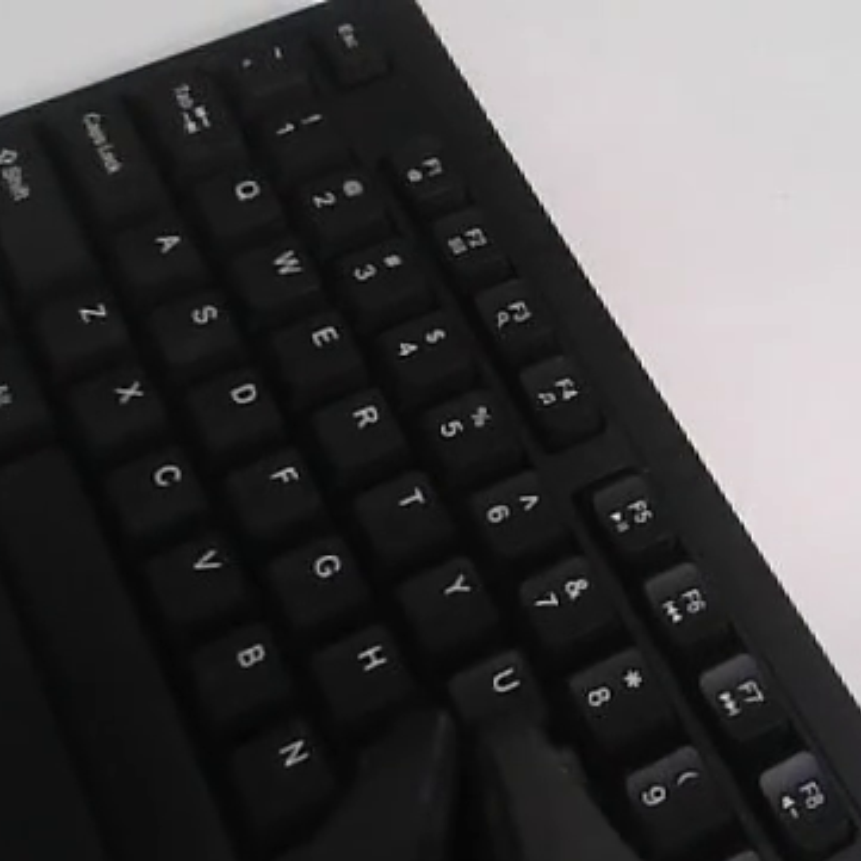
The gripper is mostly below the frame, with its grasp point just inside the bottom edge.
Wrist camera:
To touch the keyboard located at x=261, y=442, the robot must shift its gripper 3.5 cm left, 1.1 cm up and 11.2 cm forward.
